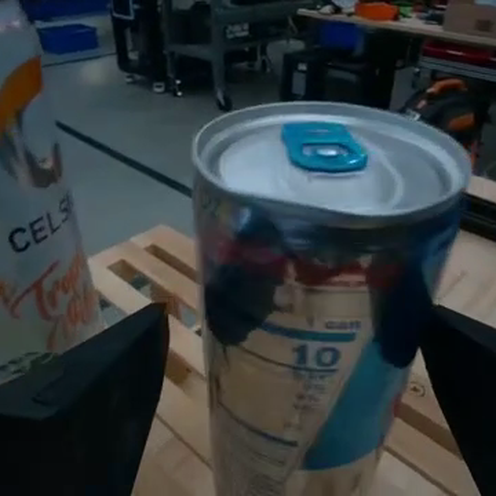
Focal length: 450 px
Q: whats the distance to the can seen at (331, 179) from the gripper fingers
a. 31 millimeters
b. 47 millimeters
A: b.
